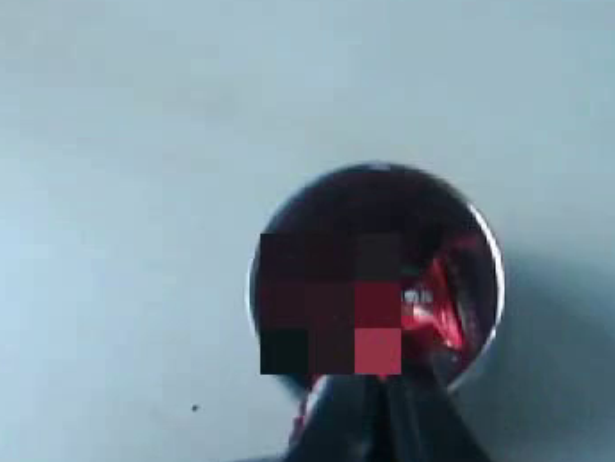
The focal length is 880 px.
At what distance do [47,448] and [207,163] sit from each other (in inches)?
4.34

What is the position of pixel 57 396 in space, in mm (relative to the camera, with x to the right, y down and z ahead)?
(-83, 55, 309)

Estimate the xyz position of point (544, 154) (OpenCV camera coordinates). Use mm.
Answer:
(84, -27, 306)

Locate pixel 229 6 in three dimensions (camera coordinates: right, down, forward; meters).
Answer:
(-0.031, -0.089, 0.347)

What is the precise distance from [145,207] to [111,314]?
1.58 inches

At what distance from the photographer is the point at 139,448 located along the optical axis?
29.8 cm

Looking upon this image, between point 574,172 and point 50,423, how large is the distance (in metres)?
0.198

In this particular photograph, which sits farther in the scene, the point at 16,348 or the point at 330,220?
the point at 16,348

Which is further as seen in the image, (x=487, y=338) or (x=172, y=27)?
(x=172, y=27)

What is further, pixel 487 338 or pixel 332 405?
pixel 487 338

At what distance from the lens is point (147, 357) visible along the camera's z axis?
30.8 centimetres

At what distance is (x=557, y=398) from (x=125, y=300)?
0.494 ft

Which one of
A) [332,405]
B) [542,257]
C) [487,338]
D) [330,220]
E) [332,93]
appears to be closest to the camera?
[332,405]

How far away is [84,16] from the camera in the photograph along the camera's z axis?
0.357m

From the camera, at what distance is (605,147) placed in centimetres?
30.3

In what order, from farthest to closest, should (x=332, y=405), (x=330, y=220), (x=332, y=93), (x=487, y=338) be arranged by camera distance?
1. (x=332, y=93)
2. (x=330, y=220)
3. (x=487, y=338)
4. (x=332, y=405)

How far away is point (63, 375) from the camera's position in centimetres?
31.1

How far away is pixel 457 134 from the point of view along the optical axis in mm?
314

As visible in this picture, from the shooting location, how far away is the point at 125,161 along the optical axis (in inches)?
13.11

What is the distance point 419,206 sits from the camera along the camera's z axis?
9.59 inches

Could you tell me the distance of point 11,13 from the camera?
0.363m

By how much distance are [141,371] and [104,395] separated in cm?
1.4

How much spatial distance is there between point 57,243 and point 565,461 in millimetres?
191
